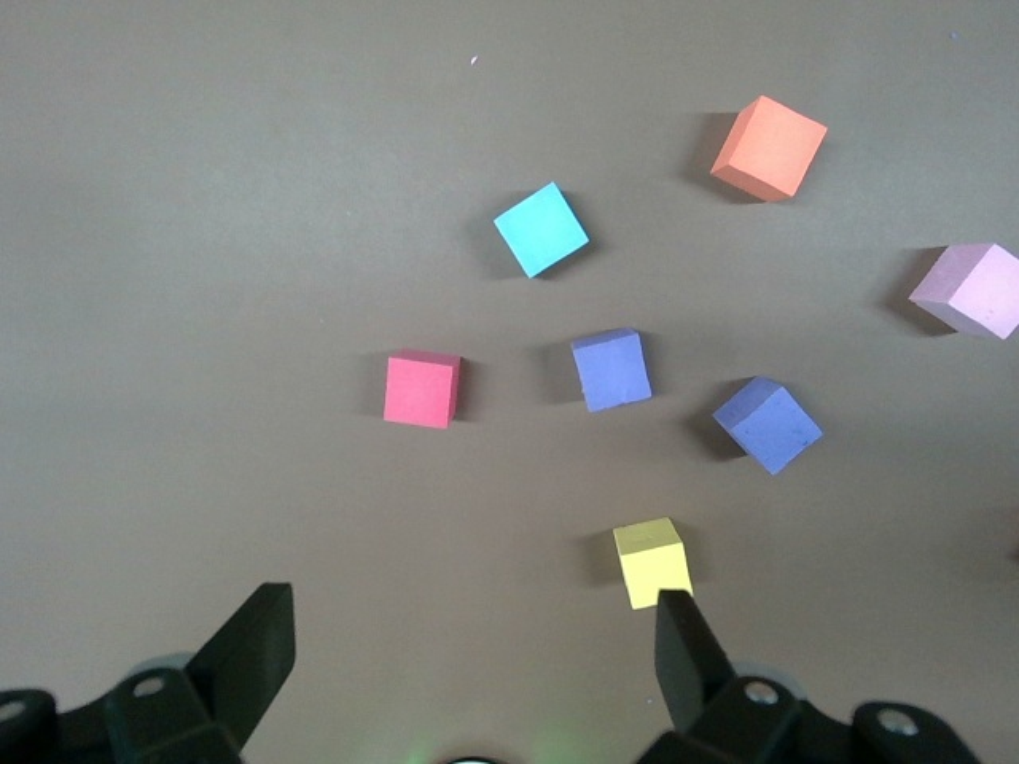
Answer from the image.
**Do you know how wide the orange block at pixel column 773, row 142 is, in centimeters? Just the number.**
6.9

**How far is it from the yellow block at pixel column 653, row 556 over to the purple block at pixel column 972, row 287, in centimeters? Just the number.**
36.3

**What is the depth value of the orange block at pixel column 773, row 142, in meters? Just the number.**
0.506

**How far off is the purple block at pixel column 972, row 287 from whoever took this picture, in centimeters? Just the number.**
52.4

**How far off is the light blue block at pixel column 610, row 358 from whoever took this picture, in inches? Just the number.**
21.6

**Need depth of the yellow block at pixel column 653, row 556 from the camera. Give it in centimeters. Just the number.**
58.1

